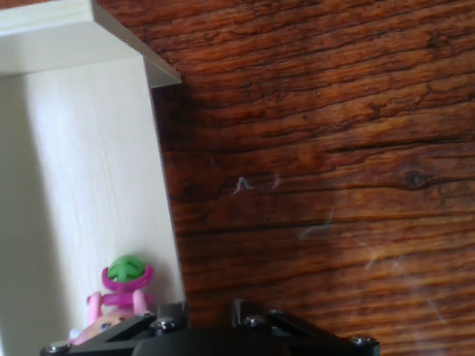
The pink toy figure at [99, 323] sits 28.7 centimeters from the camera.
